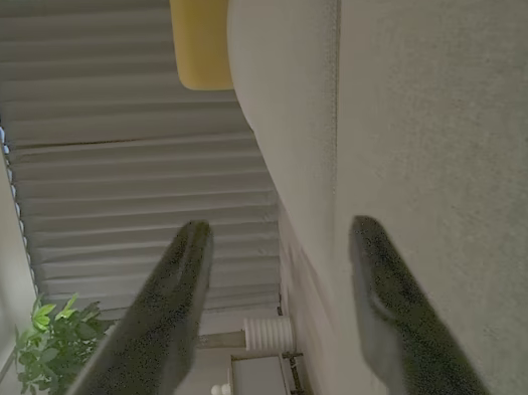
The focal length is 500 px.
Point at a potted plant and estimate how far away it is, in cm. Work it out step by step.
Pixel: (60, 337)
Edge pixels: (21, 390), (75, 310)
Size in pixels = √((75 - 21)² + (390 - 310)²) = 97 px
Actual size ≈ 66.1 cm
Depth = focal length × actual size / size in pixels = 500 × 66.1 / 97 = 340.7 cm
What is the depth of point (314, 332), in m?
2.84
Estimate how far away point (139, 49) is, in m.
3.61
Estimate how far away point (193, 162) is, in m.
3.93
